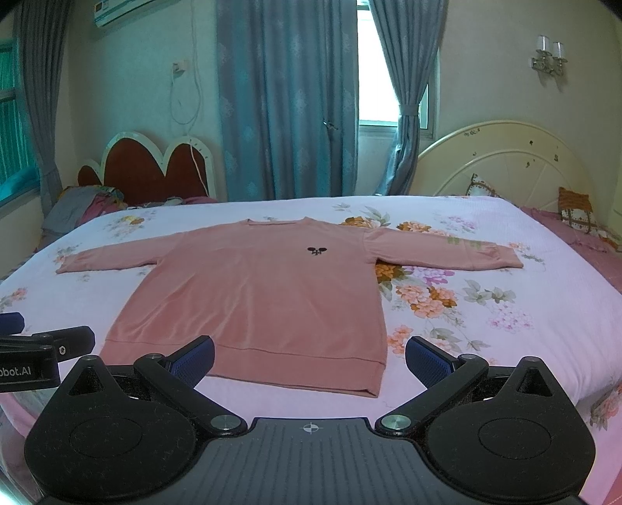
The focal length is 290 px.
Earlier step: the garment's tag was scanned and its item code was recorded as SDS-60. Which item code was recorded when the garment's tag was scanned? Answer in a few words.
Item code SDS-60
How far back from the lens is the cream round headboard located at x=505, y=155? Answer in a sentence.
It's roughly 4.8 feet from the lens.
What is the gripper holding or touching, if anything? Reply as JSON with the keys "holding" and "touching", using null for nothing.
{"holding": null, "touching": null}
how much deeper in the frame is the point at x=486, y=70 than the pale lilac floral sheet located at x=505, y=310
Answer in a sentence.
The point at x=486, y=70 is 2.6 feet farther back.
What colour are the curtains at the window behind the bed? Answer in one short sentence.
The curtains are greyish blue.
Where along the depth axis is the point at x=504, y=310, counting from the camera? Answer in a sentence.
It's roughly 1.4 feet from the lens.
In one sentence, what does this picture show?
A robot's black gripper hardware is in front of a bed in a bedroom, with a long-sleeved top spread out flat on a floral sheet.
